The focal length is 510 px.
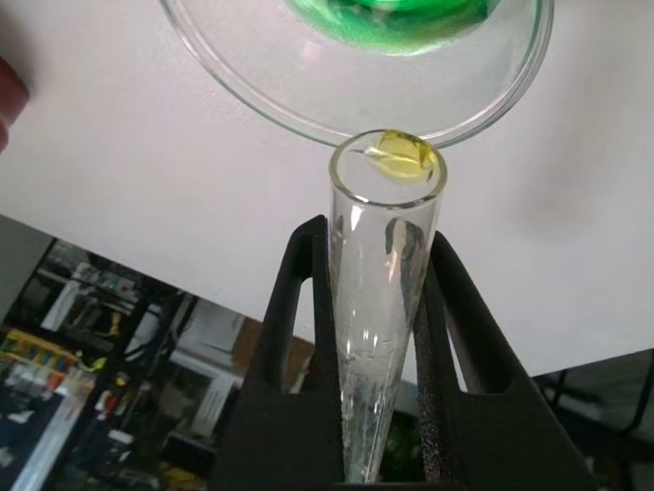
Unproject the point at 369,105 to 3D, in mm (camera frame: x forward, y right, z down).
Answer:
(150, 12, -41)

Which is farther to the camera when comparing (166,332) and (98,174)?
(166,332)

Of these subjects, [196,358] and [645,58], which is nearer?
[645,58]

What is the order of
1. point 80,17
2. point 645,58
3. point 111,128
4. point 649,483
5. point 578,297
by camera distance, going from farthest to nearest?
point 649,483
point 111,128
point 578,297
point 80,17
point 645,58

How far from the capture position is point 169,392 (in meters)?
2.83

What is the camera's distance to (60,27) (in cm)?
22.0

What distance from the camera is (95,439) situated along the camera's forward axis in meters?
2.45

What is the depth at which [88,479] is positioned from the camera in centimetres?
246.1

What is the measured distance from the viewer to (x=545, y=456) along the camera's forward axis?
0.07 m

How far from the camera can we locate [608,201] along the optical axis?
0.19 m

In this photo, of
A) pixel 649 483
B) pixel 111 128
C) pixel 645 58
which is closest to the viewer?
pixel 645 58

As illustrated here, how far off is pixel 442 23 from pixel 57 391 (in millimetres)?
2452

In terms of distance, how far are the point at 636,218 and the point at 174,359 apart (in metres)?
2.92

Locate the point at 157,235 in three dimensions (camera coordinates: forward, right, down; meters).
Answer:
(0.401, -0.133, -0.008)

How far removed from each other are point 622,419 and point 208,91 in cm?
237.3

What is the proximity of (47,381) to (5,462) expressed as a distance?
2106 mm

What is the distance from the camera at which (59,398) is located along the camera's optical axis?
2.21 metres

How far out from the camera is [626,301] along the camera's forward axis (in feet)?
0.81

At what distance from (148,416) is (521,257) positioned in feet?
9.39

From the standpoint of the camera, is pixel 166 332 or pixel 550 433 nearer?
pixel 550 433

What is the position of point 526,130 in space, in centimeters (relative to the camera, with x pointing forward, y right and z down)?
(17.6, 6.9, -3.9)

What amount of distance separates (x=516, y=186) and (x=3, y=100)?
0.25 m

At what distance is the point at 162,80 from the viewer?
0.742ft
